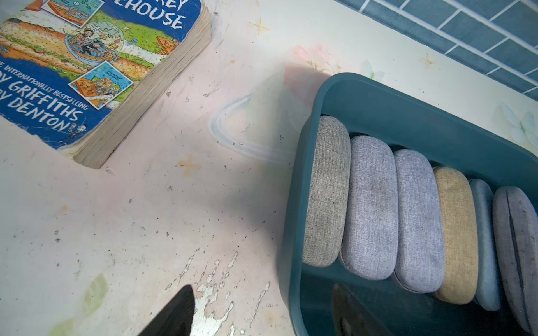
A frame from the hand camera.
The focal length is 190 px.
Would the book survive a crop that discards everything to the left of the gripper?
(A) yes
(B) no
(B)
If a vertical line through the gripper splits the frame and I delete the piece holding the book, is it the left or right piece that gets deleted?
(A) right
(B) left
(B)
